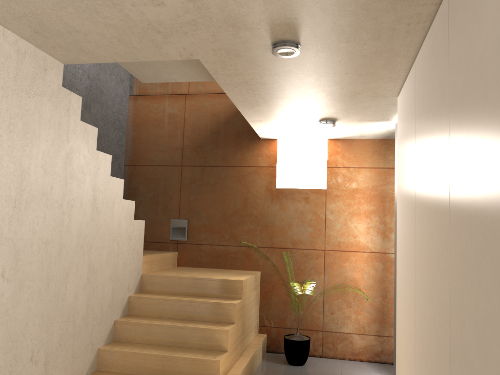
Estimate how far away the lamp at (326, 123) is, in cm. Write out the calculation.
Endpoints: (318, 122), (335, 123)
Actual size ≈ 17.1 cm
Size in the image = √((335 − 318)² + (123 − 122)²) = 17 px
Focal length ≈ 430 px
Distance from the camera = focal length × actual size / size in the image = 430 × 17.1 / 17 = 432.5 cm
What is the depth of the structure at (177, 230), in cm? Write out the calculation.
Endpoints: (178, 219), (178, 240)
Actual size ≈ 26.8 cm
Size in the image = 240 − 219 = 21 px
Distance from the camera = focal length × actual size / size in the image = 430 × 26.8 / 21 = 548.8 cm
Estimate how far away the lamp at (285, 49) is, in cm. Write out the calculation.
Endpoints: (271, 49), (300, 49)
Actual size ≈ 17.4 cm
Size in the image = 300 − 271 = 29 px
Distance from the camera = focal length × actual size / size in the image = 430 × 17.4 / 29 = 258.0 cm
